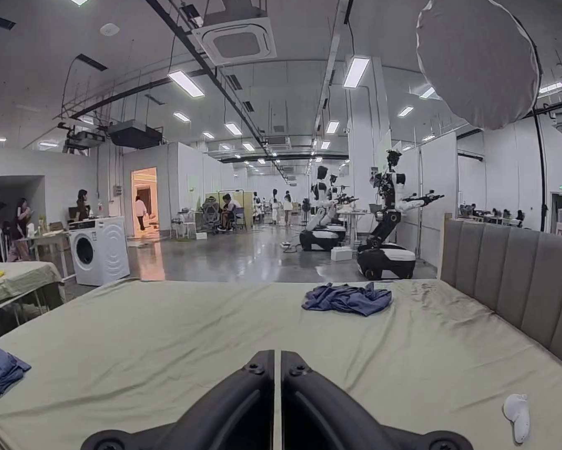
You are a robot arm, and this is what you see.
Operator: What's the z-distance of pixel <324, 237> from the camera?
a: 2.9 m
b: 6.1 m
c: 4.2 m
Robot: c: 4.2 m
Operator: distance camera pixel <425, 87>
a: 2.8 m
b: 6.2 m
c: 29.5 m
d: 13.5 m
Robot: b: 6.2 m
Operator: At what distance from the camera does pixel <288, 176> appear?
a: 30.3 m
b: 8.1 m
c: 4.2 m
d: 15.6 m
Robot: b: 8.1 m
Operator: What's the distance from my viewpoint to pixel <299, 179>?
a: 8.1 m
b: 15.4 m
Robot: a: 8.1 m
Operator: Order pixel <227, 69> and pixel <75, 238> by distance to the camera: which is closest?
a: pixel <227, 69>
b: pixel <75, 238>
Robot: b: pixel <75, 238>
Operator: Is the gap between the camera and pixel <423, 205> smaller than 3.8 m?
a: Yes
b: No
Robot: a: Yes
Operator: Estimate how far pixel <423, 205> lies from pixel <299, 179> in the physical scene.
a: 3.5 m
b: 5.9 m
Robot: b: 5.9 m
